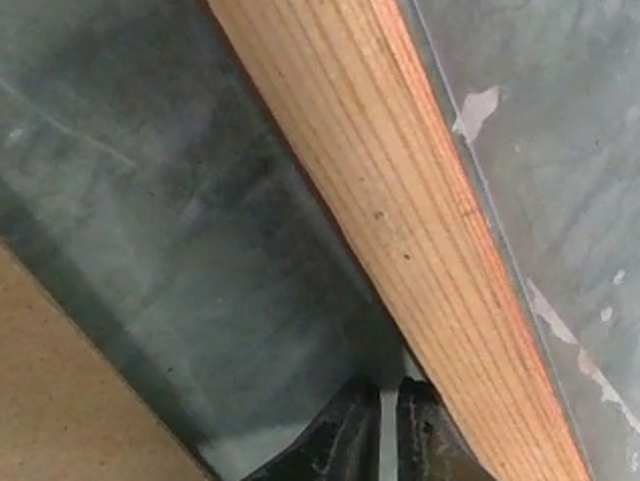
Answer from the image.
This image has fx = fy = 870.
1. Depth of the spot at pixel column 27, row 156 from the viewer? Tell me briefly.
10.5 cm, roughly.
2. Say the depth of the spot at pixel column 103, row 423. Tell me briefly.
Estimated at 12.5 cm.
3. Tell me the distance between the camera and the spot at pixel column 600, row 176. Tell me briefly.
Close to 14.3 cm.
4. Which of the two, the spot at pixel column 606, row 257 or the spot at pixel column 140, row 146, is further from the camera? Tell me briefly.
Farther: the spot at pixel column 606, row 257
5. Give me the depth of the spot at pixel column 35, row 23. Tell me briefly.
The depth is 9.8 cm.
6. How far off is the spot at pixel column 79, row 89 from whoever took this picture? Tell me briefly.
Close to 10.4 cm.
